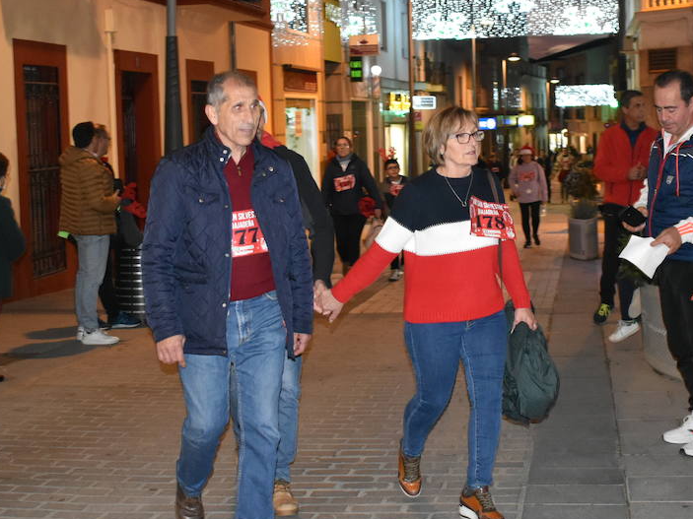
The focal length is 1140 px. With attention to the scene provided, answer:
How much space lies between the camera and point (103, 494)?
225 inches

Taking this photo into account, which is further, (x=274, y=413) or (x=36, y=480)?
(x=36, y=480)

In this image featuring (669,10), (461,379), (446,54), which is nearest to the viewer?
(461,379)

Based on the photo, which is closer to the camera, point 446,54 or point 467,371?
point 467,371

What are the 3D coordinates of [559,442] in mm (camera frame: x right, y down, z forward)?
(1178, 1010, 6326)

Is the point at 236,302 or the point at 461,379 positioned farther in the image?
the point at 461,379

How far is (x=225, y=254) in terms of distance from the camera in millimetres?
4425

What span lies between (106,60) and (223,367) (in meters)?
12.1

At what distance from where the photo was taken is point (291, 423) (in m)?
5.37

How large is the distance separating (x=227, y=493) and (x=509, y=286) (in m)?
1.80

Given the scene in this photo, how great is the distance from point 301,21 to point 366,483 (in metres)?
20.8

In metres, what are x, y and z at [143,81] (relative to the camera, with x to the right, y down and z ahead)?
(-3.13, -2.75, 17.49)

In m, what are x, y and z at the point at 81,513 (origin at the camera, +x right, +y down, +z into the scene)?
(-1.23, 1.18, 5.43)

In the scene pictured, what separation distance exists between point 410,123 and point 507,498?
27.5 m

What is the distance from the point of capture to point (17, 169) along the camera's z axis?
1334 centimetres

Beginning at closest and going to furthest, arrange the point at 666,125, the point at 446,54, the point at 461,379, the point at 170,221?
the point at 170,221 < the point at 666,125 < the point at 461,379 < the point at 446,54

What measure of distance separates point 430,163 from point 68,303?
29.0 feet

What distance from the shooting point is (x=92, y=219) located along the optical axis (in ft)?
32.7

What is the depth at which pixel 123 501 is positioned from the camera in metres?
5.59

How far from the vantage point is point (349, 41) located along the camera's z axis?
30.2 m

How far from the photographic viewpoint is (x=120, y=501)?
5.59m

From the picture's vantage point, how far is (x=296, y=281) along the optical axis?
4.66m

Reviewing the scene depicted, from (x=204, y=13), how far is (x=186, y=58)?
1.26 meters
